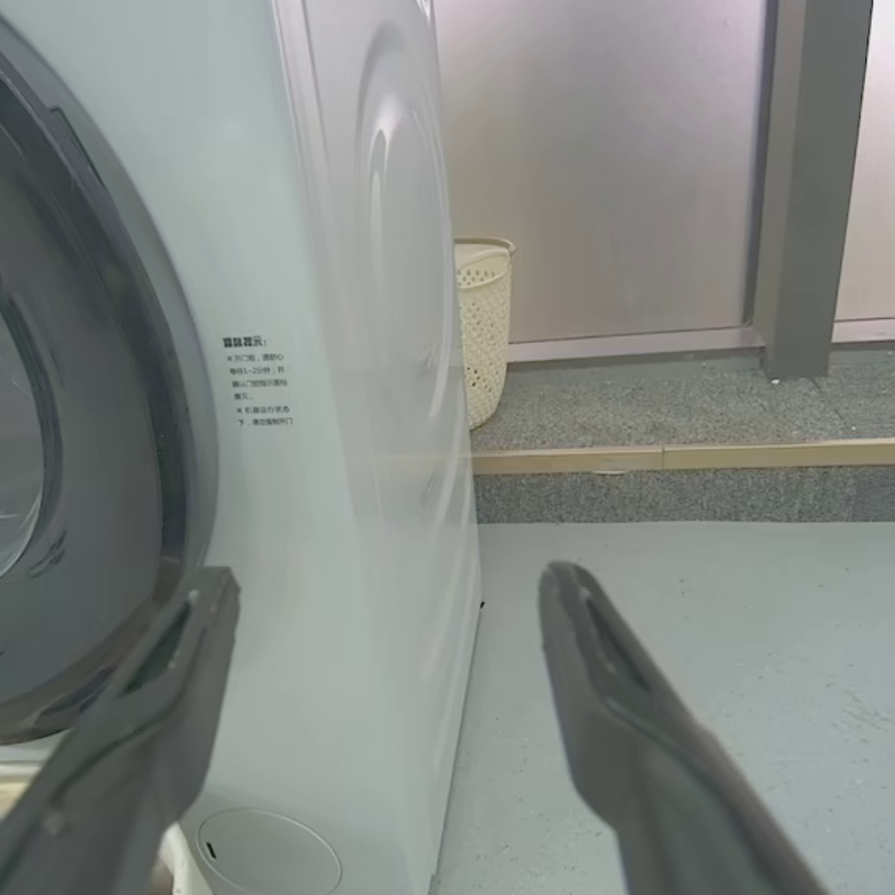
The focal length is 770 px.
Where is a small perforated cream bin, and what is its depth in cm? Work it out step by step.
Position in the image: (484, 326)
Endpoints: (484, 238), (484, 424)
Size in pixels = 424 - 238 = 186 px
Physical size: about 26.6 cm
Depth = focal length * physical size / size in pixels = 770 * 26.6 / 186 = 110.1 cm
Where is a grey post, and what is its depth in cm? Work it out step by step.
Position in the image: (806, 149)
Endpoints: (760, 143), (857, 149)
Size in pixels = sqrt((857 - 760)^2 + (149 - 143)^2) = 97 px
Physical size: about 13.1 cm
Depth = focal length * physical size / size in pixels = 770 * 13.1 / 97 = 104.0 cm
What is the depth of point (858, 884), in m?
0.597
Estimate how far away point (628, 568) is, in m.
1.003
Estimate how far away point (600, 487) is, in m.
1.087
